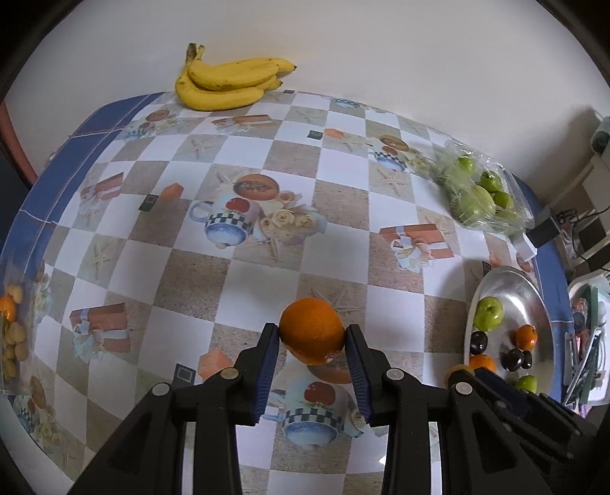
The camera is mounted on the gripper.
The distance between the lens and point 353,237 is 9.5 inches.
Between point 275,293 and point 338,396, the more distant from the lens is point 275,293.
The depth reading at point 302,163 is 10.8 inches.
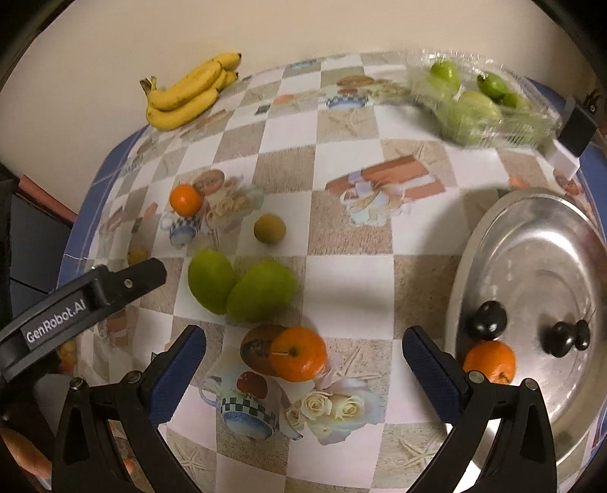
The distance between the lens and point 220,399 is 6.3 inches.
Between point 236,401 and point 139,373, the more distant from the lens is point 236,401.
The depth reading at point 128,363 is 7.9 inches.
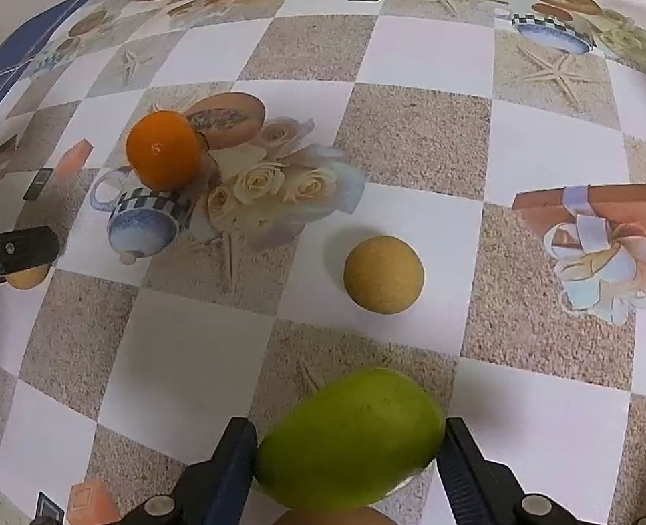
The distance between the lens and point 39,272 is 6.8 inches.
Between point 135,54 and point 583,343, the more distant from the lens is point 135,54.
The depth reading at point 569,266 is 5.2 inches.
